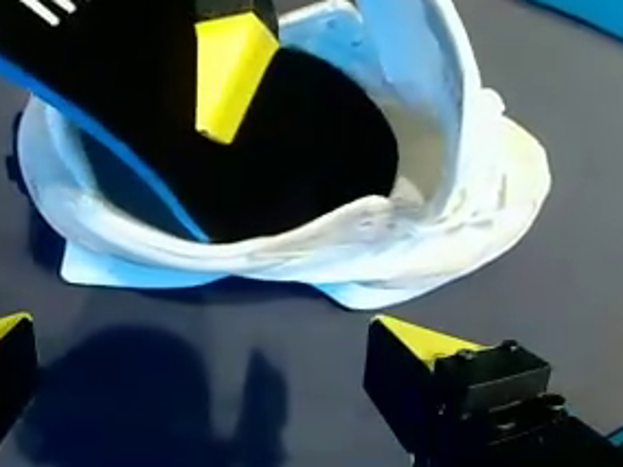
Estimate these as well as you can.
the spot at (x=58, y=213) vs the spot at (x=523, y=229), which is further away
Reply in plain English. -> The more distant is the spot at (x=523, y=229).
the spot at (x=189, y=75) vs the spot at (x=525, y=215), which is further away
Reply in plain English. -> The more distant is the spot at (x=525, y=215).
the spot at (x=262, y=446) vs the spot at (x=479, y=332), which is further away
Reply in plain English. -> The more distant is the spot at (x=479, y=332).
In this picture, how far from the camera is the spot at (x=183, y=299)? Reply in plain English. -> 22.9 centimeters.
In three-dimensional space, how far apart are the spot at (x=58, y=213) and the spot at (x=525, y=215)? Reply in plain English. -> Estimated: 23.5 centimeters.
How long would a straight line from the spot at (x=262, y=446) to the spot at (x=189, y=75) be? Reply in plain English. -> The distance is about 19.1 centimeters.
